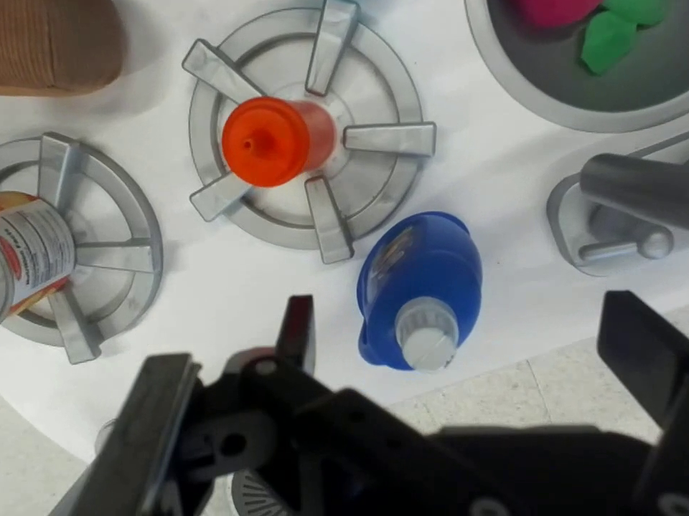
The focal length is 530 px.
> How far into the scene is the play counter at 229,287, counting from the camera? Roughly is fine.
The play counter at 229,287 sits about 33 centimeters away.
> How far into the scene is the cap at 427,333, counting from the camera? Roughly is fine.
The cap at 427,333 sits about 19 centimeters away.
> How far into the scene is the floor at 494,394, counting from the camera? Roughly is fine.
The floor at 494,394 sits about 76 centimeters away.
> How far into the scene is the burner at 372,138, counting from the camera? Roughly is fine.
The burner at 372,138 sits about 28 centimeters away.
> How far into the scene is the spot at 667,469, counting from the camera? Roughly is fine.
The spot at 667,469 sits about 7 centimeters away.
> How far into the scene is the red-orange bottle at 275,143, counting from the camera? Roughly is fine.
The red-orange bottle at 275,143 sits about 20 centimeters away.
